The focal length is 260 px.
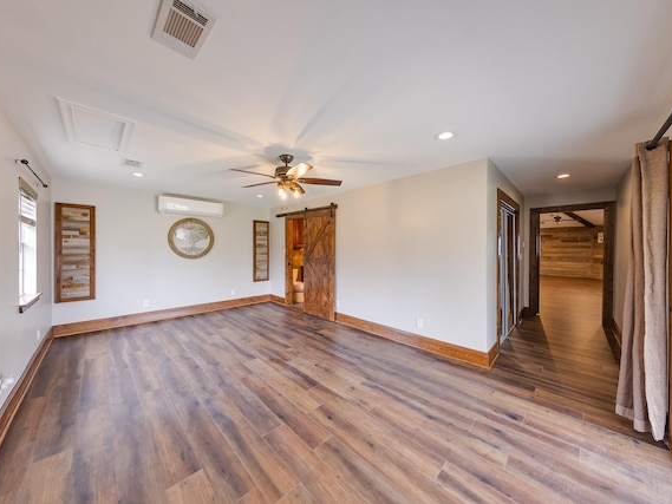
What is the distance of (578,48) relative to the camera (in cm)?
137

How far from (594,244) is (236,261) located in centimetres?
1322

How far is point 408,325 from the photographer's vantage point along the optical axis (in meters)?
3.67

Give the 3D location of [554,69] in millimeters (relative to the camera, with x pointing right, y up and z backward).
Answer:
(1238, 1045, -1516)

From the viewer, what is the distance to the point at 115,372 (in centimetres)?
269

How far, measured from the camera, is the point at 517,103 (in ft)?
6.13

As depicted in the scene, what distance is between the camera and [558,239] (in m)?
11.1

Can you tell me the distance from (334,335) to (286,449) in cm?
228

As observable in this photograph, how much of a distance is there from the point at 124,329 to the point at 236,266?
2288mm

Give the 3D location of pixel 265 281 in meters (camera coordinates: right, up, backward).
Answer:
(-1.80, -0.74, -6.31)

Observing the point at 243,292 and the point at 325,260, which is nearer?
the point at 325,260

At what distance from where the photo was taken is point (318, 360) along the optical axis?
3.09 m

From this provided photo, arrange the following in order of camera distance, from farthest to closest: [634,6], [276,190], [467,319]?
[276,190], [467,319], [634,6]

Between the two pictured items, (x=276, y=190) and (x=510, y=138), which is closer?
(x=510, y=138)

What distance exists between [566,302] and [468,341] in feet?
16.9

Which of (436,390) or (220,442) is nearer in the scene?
(220,442)

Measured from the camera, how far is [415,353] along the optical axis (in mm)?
3356

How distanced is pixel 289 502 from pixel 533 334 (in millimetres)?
4328

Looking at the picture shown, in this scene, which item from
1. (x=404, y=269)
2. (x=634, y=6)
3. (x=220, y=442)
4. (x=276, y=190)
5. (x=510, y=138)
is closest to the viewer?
(x=634, y=6)

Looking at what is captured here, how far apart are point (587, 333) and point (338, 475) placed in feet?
15.5

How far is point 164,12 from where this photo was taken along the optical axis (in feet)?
3.61

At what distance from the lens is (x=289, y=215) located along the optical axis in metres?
5.70

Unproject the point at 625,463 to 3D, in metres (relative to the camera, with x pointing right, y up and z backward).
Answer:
(1.83, -1.35, -1.71)
